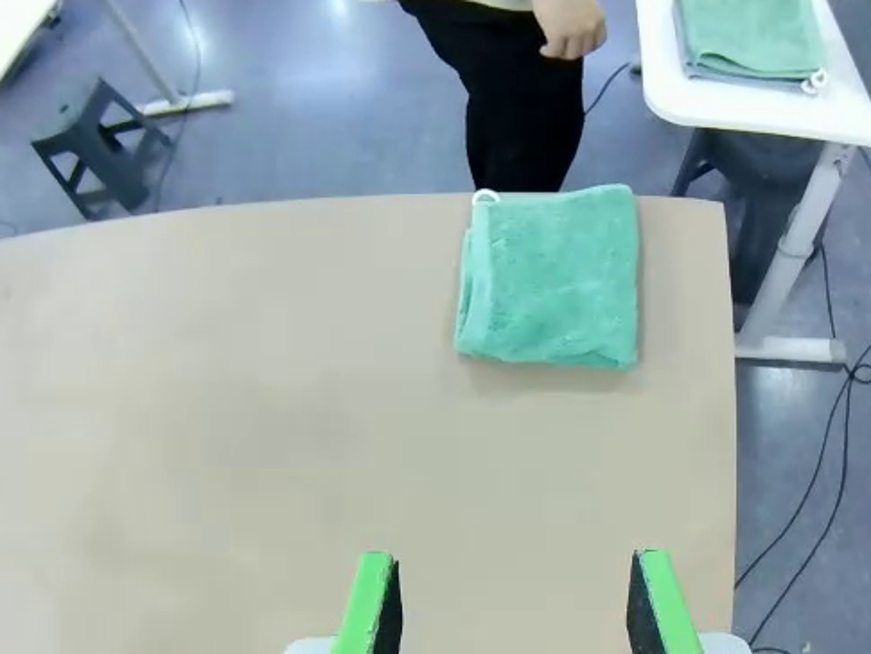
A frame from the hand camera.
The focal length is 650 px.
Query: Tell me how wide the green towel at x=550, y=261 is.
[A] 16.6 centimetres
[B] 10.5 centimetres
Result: A
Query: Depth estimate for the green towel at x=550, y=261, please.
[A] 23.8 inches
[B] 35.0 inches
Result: A
